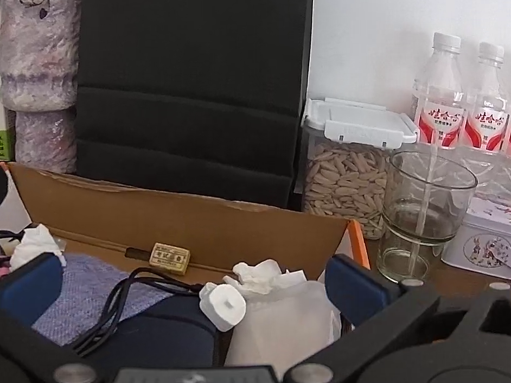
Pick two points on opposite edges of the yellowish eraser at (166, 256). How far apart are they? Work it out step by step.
Real size ≈ 3.4 cm
Edges: (151, 252), (188, 264)
Size in the image = √((188 - 151)² + (264 - 252)²) = 39 px
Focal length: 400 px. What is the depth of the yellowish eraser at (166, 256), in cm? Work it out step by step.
Distance from the camera = focal length · real size / size in the image = 400 · 3.4 / 39 = 34.9 cm
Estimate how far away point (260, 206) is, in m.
0.32
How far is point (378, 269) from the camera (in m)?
0.35
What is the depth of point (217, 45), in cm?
38.3
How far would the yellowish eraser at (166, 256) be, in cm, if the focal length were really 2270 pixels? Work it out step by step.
Distance from the camera = focal length · real size / size in the image = 2270 · 3.4 / 39 = 197.9 cm
